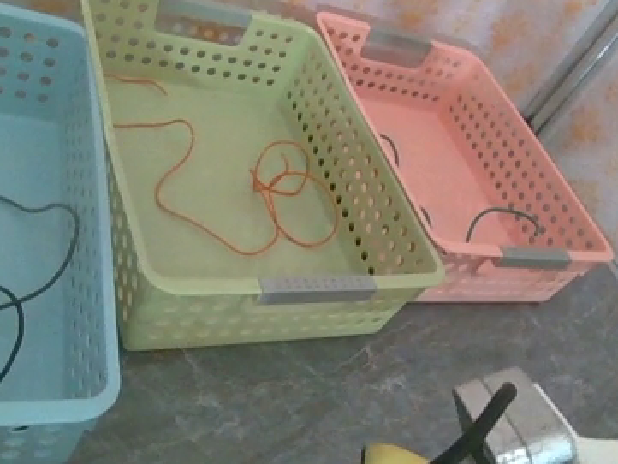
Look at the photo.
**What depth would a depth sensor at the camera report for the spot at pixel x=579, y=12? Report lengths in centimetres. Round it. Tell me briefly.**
Somewhere near 80 centimetres.

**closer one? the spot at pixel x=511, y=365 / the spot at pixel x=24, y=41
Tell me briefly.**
It's the spot at pixel x=24, y=41.

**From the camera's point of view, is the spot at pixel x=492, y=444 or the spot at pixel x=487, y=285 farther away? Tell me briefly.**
I think the spot at pixel x=487, y=285.

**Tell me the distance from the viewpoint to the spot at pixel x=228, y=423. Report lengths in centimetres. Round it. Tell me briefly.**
The camera is 41 centimetres from the spot at pixel x=228, y=423.

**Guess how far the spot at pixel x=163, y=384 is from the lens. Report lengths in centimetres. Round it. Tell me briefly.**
I'd say 41 centimetres.

